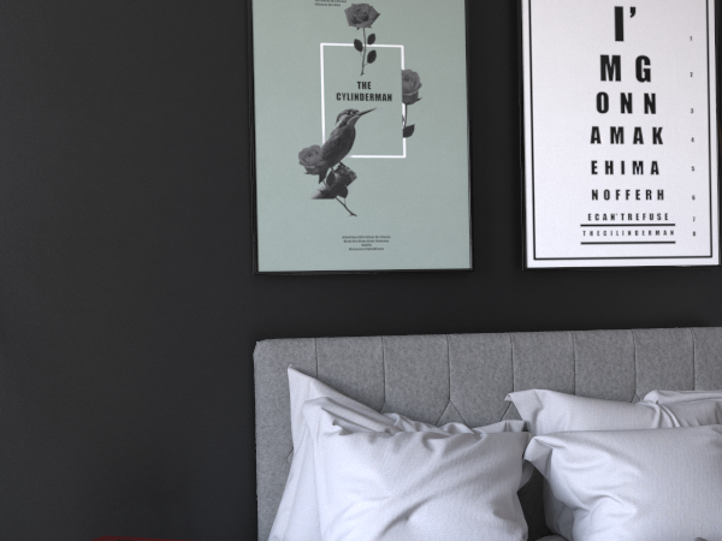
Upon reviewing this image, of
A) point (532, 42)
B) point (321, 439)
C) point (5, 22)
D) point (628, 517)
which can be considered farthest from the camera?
point (532, 42)

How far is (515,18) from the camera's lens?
3.94m

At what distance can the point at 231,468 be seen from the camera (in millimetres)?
3716

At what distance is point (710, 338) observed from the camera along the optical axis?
12.7 ft

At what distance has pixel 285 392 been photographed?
141 inches

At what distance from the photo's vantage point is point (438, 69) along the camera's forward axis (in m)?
3.83

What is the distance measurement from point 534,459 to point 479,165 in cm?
113

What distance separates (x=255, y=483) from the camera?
3.73 metres

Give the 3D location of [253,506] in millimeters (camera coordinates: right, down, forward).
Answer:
(-377, 829, 3724)

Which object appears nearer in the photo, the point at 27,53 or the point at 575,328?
the point at 27,53

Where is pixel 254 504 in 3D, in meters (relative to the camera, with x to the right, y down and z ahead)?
(-0.37, 0.82, 3.72)

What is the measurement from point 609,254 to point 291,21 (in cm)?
142

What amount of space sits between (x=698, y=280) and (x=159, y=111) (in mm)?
2083

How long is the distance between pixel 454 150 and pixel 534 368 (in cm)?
83

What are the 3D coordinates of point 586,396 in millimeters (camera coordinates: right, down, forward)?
(803, 447, 3754)

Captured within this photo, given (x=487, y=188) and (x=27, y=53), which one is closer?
(x=27, y=53)

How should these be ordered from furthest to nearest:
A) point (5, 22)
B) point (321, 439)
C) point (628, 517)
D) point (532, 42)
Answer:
point (532, 42) → point (5, 22) → point (321, 439) → point (628, 517)

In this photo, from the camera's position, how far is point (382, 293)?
12.5 ft

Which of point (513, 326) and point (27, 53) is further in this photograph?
point (513, 326)

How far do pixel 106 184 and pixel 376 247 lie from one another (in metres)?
0.95

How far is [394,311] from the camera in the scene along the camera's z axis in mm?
3827

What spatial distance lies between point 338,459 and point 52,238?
4.13ft

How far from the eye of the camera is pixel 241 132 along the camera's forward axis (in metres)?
3.76
